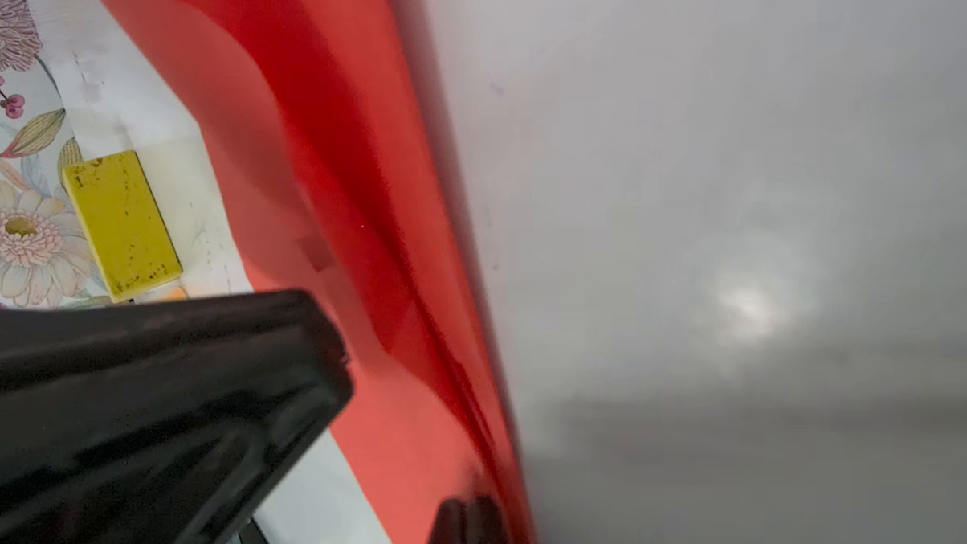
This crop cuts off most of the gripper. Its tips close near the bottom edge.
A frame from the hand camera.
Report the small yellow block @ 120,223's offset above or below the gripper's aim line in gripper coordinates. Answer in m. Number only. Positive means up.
-0.025
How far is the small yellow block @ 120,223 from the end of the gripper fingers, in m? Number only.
0.225
